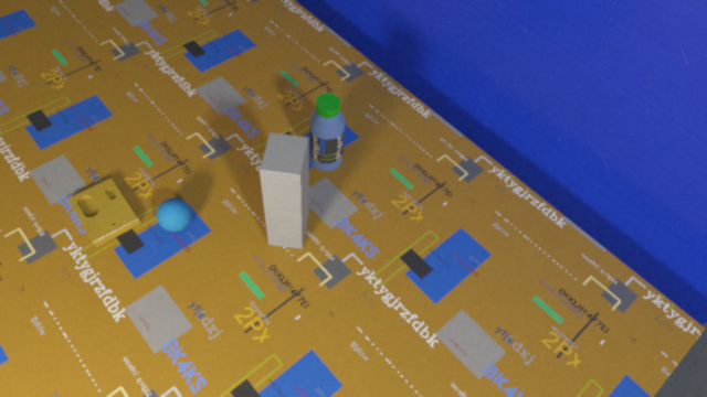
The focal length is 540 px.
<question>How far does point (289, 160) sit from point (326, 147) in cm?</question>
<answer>14.7 cm</answer>
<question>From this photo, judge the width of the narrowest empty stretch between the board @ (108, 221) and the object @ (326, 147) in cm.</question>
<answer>22.7 cm</answer>
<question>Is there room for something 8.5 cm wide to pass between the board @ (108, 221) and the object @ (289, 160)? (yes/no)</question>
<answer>Yes</answer>
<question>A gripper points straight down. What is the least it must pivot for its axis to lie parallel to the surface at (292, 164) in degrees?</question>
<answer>90°</answer>
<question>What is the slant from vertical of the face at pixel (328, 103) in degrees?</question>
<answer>90°</answer>
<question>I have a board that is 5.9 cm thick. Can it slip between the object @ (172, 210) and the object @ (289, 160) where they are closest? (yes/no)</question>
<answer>Yes</answer>
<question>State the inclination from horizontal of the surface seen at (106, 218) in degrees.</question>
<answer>1°</answer>
